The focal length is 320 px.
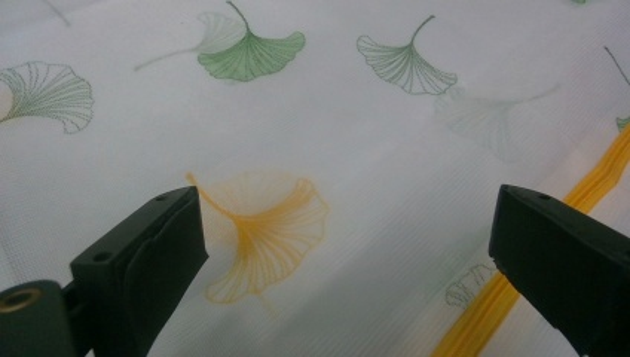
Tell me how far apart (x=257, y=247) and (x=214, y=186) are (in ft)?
0.10

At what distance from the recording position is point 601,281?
0.203ft

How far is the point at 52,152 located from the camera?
13.2cm

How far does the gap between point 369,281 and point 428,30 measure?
142mm

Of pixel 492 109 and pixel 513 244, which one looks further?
pixel 492 109

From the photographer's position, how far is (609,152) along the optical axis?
0.490ft

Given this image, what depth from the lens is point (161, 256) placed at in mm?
70

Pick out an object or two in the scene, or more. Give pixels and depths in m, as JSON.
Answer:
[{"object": "yellow-orange strip", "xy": [593, 179], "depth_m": 0.142}]

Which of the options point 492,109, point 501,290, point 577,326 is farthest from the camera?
point 492,109

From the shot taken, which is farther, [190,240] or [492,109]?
[492,109]

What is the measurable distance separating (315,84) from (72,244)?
12.0 centimetres

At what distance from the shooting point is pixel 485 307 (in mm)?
116

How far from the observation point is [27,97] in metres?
0.14

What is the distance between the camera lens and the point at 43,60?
0.15 metres

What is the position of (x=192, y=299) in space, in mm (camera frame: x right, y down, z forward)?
(-42, 42, 110)

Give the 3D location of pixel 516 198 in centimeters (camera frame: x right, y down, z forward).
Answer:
(5.2, 0.5, 8.4)

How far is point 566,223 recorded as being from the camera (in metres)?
0.07
